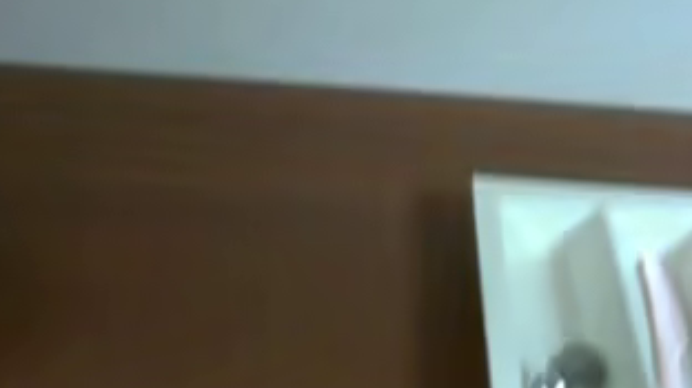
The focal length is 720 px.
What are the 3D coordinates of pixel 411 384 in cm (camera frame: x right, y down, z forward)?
(4.1, 12.0, 45.8)

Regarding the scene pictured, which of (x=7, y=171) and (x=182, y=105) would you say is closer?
(x=7, y=171)

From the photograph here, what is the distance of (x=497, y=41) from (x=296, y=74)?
189mm

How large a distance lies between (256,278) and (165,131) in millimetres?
181

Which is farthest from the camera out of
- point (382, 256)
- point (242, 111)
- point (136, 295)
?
point (242, 111)

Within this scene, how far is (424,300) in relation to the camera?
1.655 feet

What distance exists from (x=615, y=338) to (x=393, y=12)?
326 millimetres

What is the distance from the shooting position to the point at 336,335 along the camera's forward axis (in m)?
0.483

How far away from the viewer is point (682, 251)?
520 mm

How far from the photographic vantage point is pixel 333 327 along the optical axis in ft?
1.597

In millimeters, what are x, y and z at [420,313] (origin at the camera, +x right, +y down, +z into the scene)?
(51, 82, 497)

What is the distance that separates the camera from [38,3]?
2.116ft

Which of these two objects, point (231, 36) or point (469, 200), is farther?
point (231, 36)

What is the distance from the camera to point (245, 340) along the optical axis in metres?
0.477

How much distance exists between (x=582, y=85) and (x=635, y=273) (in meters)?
0.242

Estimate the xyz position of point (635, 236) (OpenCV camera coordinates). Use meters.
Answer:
(0.205, 0.030, 0.509)

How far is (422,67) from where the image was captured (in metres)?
0.662

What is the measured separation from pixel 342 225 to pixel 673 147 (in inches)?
12.16

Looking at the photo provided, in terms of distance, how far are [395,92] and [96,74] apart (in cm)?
28.1

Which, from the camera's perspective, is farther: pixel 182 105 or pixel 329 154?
pixel 182 105

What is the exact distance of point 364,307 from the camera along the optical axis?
50.0 cm

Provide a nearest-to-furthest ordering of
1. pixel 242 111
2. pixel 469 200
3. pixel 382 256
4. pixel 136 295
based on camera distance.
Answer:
pixel 136 295
pixel 382 256
pixel 469 200
pixel 242 111

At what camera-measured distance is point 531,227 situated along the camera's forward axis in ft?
1.696
